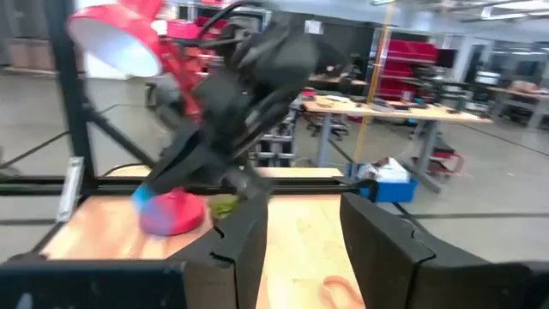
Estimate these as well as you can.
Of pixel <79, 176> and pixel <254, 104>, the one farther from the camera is pixel <79, 176>.
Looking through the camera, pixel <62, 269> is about 3.5 cm away.
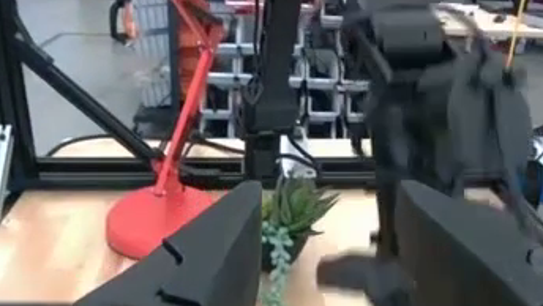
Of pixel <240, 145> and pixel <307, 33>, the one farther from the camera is pixel <307, 33>.
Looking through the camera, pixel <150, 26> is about 274.4 cm away.
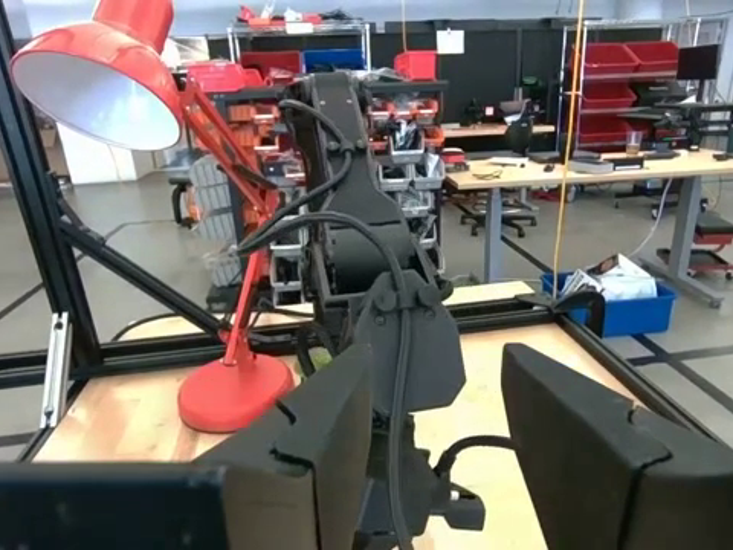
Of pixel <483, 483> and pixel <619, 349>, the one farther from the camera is pixel <619, 349>.
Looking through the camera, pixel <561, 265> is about 318.5 cm away.
